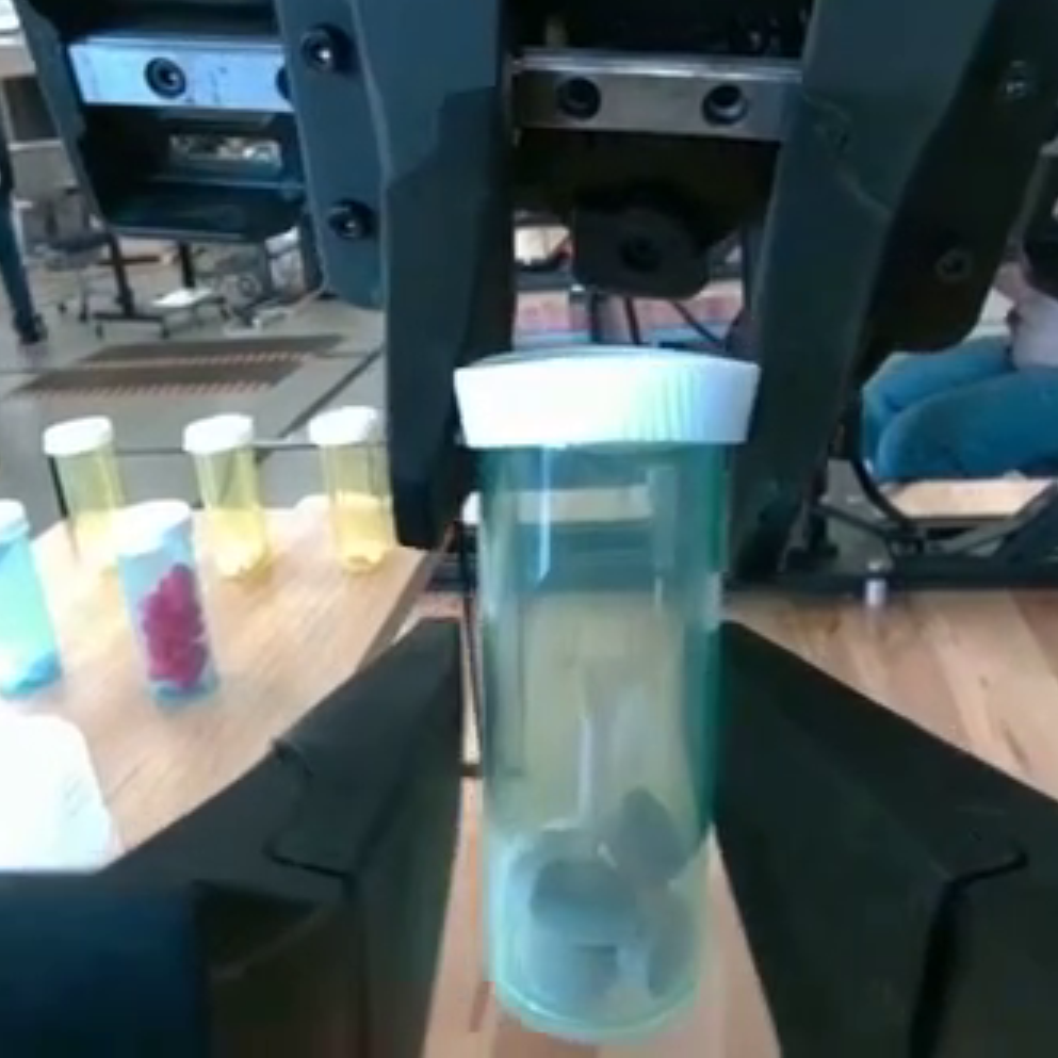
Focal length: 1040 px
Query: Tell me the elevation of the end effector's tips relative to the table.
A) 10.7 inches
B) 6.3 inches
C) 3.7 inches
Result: A
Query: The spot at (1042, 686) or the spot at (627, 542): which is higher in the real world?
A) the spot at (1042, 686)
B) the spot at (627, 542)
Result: B
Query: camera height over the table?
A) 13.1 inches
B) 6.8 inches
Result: A
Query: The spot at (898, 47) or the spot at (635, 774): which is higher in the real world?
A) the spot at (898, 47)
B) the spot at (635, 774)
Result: A
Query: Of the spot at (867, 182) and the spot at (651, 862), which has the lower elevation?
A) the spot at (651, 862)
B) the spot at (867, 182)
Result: A
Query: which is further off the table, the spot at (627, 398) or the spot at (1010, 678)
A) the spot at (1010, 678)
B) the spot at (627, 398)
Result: B
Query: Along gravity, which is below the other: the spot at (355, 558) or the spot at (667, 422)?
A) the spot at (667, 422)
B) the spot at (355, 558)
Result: B
